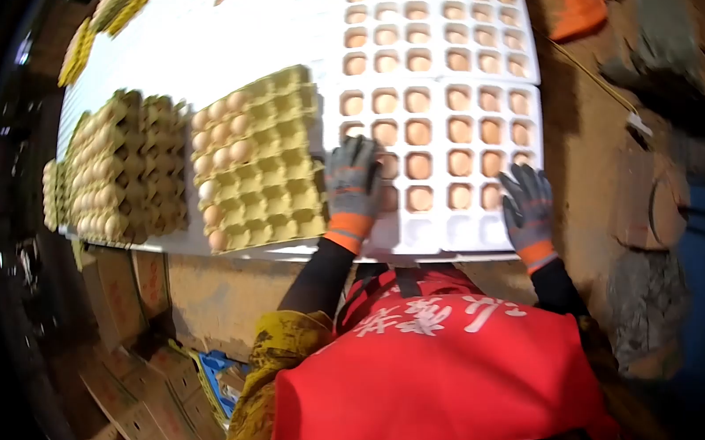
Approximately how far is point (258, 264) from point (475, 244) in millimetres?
1494

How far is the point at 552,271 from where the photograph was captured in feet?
1.115

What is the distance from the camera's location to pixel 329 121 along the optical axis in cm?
44.9

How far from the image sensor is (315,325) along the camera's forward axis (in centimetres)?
32.9

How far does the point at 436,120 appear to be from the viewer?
0.413 meters

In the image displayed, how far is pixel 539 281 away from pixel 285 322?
0.382 metres

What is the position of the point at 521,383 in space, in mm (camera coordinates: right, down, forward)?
(121, 127, 149)

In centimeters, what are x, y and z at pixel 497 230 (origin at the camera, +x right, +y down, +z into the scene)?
(25.8, 2.0, 44.1)

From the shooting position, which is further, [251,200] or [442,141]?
[251,200]

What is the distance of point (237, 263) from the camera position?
1.629 meters

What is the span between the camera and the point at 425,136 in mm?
444

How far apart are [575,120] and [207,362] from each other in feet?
10.298

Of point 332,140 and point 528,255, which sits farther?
point 332,140

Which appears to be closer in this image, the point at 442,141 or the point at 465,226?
the point at 442,141

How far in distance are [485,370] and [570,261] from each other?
5.086 feet

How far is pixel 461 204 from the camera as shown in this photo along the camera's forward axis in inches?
17.68

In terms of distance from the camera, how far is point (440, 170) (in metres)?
0.424

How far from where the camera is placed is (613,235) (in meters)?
1.063

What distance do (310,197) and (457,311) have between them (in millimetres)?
297

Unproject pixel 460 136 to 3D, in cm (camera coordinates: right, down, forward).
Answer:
(18.3, -14.6, 43.0)

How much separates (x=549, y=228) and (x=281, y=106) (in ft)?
1.590
